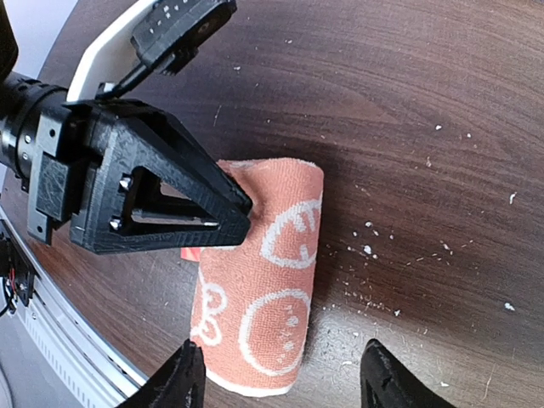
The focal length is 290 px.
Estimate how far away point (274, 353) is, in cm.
13.7
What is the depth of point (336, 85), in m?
0.188
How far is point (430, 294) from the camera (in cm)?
15.2
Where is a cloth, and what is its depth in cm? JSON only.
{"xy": [256, 285], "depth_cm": 13.9}
